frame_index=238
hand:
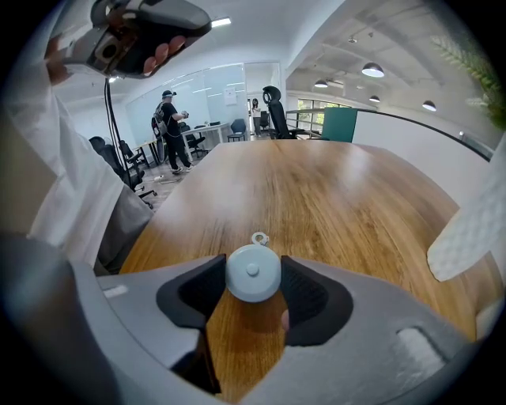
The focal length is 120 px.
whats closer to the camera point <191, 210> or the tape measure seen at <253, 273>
The tape measure seen at <253, 273>.
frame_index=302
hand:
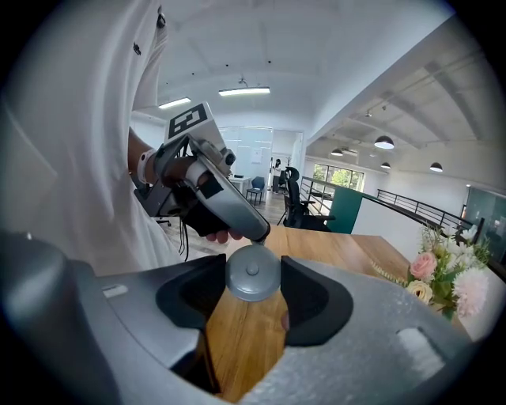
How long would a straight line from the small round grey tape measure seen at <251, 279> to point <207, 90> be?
424.1cm.
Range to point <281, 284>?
8.7cm.
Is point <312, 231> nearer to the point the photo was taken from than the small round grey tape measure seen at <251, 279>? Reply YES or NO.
NO.
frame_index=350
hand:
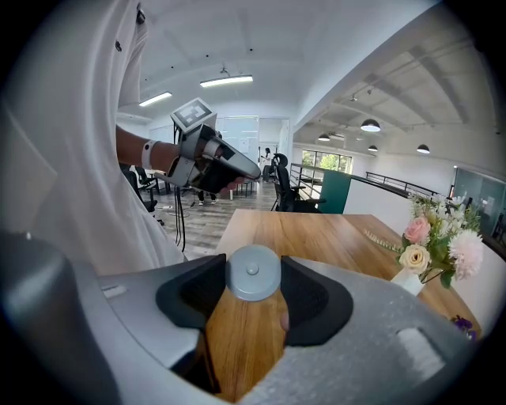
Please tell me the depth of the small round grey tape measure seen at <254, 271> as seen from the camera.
8.3cm.
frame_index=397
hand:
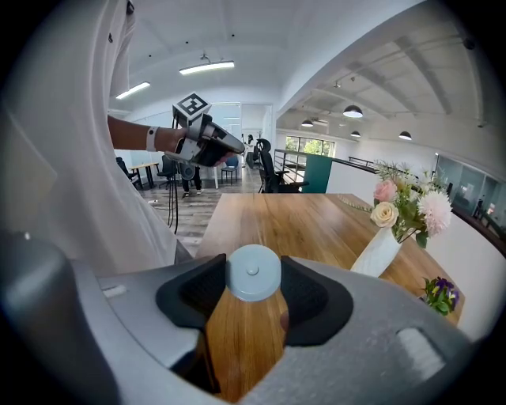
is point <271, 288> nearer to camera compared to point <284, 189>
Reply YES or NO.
YES.
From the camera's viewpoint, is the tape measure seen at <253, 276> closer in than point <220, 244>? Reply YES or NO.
YES.
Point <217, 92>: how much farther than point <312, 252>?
232.2cm.
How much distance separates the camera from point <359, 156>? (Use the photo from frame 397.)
498.9cm.
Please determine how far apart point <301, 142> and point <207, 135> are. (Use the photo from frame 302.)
387.2cm.
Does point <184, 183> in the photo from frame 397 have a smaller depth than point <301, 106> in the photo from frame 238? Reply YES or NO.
YES.
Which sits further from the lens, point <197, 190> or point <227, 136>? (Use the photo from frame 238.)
Point <227, 136>.
